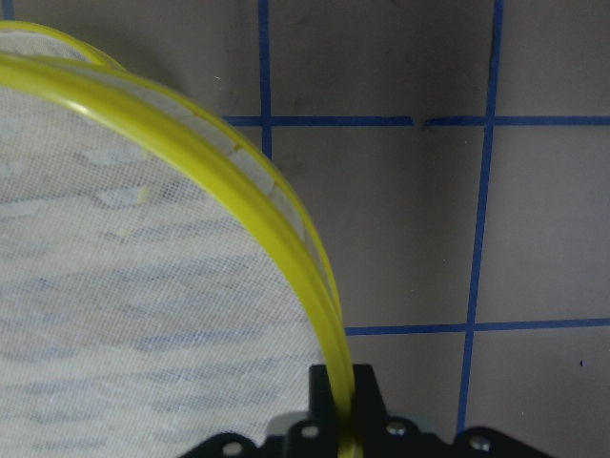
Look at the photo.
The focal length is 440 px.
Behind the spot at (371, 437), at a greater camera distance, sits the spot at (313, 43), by 32.7 cm.
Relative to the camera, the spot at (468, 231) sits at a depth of 49.5 cm.
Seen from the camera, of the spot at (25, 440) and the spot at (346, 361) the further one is the spot at (25, 440).
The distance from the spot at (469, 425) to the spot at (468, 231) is 25.4 cm.
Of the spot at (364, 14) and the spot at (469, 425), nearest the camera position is the spot at (364, 14).
